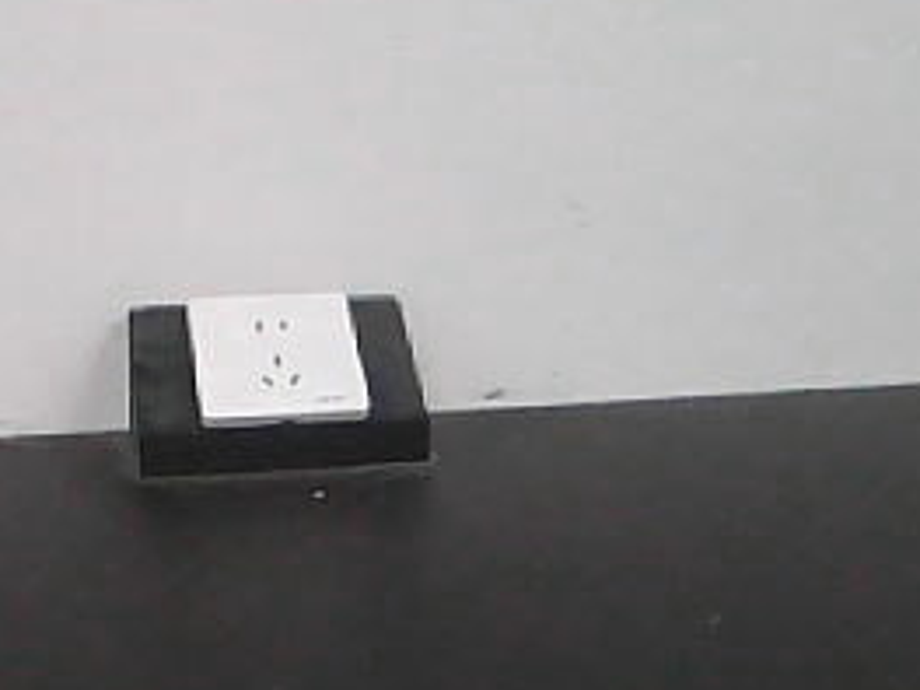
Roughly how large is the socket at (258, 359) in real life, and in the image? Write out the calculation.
Actual size: about 8.5 cm
Edges: (192, 363), (356, 354)
Apparent size = sqrt((356 - 192)^2 + (363 - 354)^2) = 164 px
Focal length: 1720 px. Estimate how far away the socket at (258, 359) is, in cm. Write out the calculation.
Depth = focal length * actual size / apparent size = 1720 * 8.5 / 164 = 89.1 cm
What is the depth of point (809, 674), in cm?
62.3
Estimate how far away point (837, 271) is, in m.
0.958
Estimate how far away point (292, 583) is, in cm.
71.7
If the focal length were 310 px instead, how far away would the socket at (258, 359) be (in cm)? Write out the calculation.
Depth = focal length * actual size / apparent size = 310 * 8.5 / 164 = 16.1 cm
